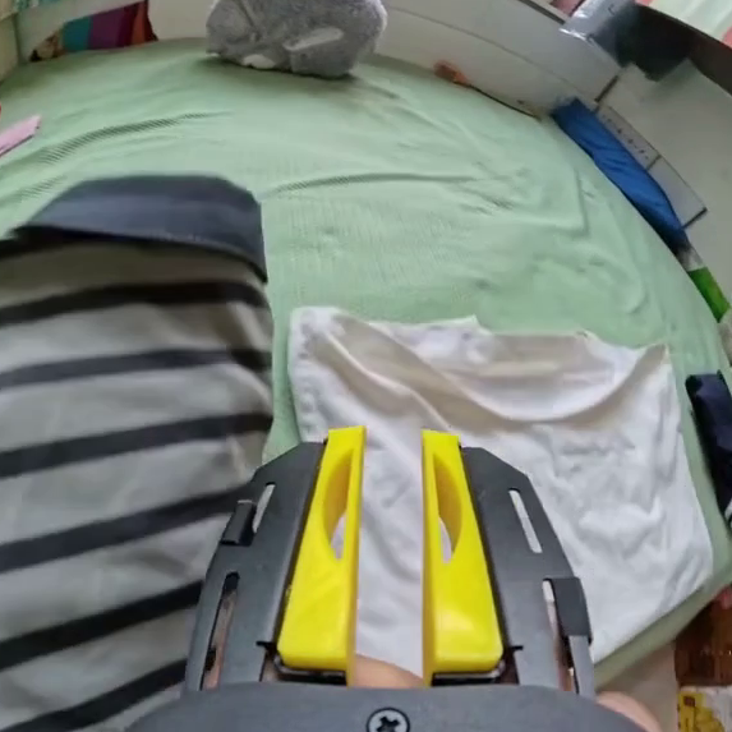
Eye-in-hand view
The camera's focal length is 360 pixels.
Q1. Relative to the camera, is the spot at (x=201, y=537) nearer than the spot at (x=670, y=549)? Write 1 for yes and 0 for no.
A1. 1

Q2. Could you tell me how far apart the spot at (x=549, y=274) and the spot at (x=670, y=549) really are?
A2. It comes to 43.3 cm.

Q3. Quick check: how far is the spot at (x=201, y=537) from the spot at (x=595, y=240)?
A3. My estimate is 83.1 cm.

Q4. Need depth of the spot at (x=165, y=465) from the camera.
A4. The spot at (x=165, y=465) sits about 13.8 cm away.

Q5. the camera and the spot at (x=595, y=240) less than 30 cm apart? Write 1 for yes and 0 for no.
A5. 0

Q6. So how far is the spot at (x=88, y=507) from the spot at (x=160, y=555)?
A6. 3.6 cm

